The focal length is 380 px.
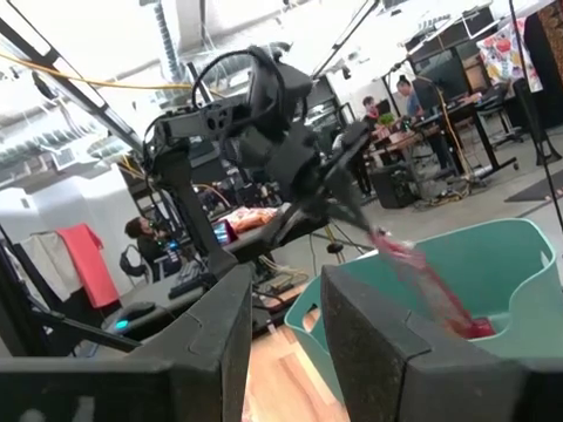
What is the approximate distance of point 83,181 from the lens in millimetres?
4216

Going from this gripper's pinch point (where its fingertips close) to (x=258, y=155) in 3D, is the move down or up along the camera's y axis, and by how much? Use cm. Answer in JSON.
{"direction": "up", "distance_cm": 8.8}

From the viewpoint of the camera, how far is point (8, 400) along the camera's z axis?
3.3cm

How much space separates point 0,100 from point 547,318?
4171 mm

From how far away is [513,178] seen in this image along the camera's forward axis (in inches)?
164.91

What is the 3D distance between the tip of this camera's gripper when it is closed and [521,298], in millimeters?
291

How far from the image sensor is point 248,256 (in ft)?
3.588

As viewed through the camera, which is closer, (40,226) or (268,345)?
(268,345)

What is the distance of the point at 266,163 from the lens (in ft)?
1.519

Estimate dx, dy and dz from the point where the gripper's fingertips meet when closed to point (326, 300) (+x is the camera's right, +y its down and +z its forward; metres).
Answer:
(0.009, 0.004, -0.012)

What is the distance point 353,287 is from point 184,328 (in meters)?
0.041

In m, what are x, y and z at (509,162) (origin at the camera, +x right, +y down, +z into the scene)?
(2.545, -0.544, 4.429)

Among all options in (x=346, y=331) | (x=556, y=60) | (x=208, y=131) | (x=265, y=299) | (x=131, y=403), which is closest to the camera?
(x=131, y=403)

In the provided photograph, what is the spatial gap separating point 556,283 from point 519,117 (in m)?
5.537

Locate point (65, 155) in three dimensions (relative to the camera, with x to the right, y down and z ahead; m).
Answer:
(-2.395, -0.616, 4.015)

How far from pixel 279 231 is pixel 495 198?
154.01 inches

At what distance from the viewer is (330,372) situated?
1.362 feet

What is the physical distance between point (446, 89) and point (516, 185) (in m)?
1.214

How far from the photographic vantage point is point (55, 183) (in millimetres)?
4069

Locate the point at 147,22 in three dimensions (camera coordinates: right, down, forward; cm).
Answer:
(-128.6, -179.7, 352.9)

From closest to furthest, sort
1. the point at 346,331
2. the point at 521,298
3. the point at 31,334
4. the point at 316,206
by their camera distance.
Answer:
1. the point at 346,331
2. the point at 521,298
3. the point at 316,206
4. the point at 31,334

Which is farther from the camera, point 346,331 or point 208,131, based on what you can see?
point 208,131

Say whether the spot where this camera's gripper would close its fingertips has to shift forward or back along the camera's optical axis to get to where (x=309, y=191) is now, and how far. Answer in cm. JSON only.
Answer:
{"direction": "forward", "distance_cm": 34.8}

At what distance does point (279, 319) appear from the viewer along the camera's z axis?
0.761m

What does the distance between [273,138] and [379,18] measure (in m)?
5.246

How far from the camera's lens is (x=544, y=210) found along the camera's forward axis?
3.061 meters
